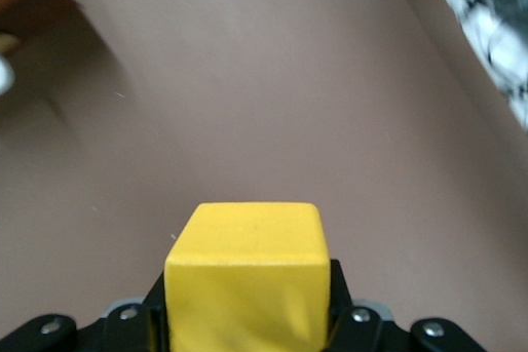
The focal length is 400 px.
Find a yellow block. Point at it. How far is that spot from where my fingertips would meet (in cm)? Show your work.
Where the fingertips would meet: pixel (257, 280), depth ≈ 16.4 cm
Yellow block: pixel (248, 263), depth ≈ 12.0 cm
Forward = object depth - fingertip depth = 12.0 - 16.4 = -4.4 cm
Right of the fingertips ≈ 0.0 cm
Down from the fingertips ≈ -2.1 cm
Total distance = sqrt(forward^2 + right^2 + down^2) = sqrt((-4.4)^2 + 0.0^2 + (-2.1)^2) = 4.9 cm
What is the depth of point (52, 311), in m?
0.494
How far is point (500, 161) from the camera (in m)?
0.563
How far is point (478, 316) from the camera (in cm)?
55.2
